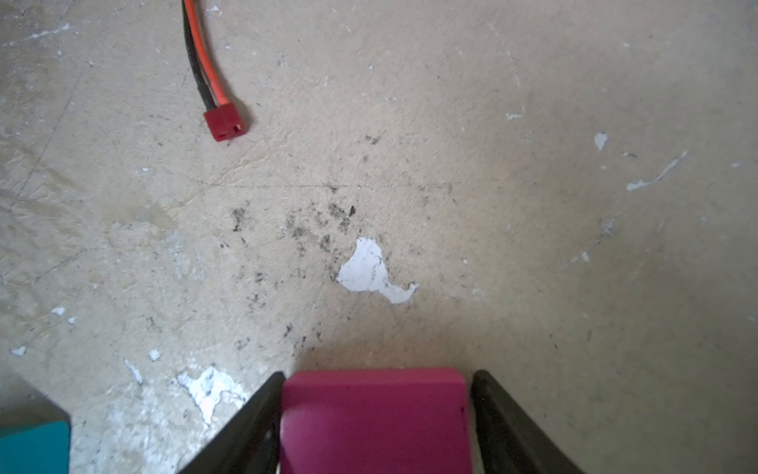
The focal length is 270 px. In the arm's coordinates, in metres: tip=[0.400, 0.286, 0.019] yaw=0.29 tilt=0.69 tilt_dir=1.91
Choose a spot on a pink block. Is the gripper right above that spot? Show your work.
Pink block: pixel (364, 422)
Where the gripper would land: (375, 387)
Gap right in the picture ≈ -0.003 m
Gap up in the picture ≈ -0.005 m
Picture right, in the arm's axes = (cos(yaw), sin(yaw)) = (cos(0.29), sin(0.29)) = (0.958, 0.286)
Picture up, in the arm's axes = (-sin(yaw), cos(yaw)) = (-0.286, 0.958)
Move = gap right × picture right + gap up × picture up = -0.003 × (0.958, 0.286) + (-0.005) × (-0.286, 0.958) = (-0.001, -0.006) m
Target = tip + move = (0.400, 0.286) + (-0.001, -0.006) = (0.399, 0.280) m
Length of the move = √((-0.001)² + (-0.006)²) = 0.006 m
Lined up (within 0.02 m)? 0.006 < 0.02, so yes
